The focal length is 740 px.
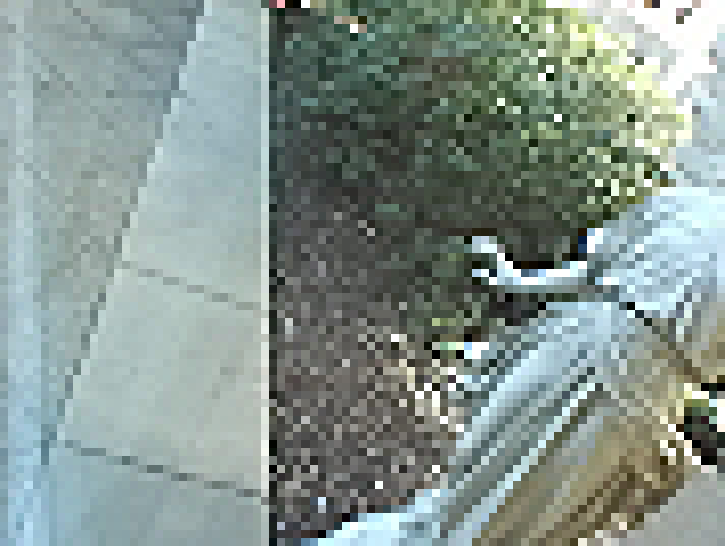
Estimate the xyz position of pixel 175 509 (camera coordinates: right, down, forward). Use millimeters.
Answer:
(-350, 443, 1375)

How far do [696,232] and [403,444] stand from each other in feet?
3.631

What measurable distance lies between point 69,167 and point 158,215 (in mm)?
274

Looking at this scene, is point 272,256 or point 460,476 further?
point 272,256

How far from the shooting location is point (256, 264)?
2082 mm

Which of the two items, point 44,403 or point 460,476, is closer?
point 460,476

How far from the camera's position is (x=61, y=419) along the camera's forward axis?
4.577ft

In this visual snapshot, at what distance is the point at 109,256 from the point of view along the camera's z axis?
71.44 inches

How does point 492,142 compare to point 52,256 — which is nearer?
point 52,256

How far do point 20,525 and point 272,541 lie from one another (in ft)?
1.570

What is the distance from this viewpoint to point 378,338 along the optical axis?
2.223m

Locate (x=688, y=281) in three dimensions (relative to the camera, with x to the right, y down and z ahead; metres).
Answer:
(0.442, 0.011, 0.995)

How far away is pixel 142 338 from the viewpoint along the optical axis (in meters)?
1.650

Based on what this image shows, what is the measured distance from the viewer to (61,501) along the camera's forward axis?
126.3 cm

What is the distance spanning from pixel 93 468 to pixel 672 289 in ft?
3.387

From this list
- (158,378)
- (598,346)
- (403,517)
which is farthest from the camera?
(158,378)

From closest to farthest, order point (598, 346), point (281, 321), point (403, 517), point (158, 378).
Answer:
point (598, 346)
point (403, 517)
point (158, 378)
point (281, 321)

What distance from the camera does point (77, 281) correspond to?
5.561ft

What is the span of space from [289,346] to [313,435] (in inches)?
11.01

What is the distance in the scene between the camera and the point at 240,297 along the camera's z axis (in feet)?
6.371

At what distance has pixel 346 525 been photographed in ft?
5.015

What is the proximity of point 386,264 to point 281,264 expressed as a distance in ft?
1.467

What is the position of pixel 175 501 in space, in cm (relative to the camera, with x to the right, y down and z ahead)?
(-35.3, 43.1, 138.7)
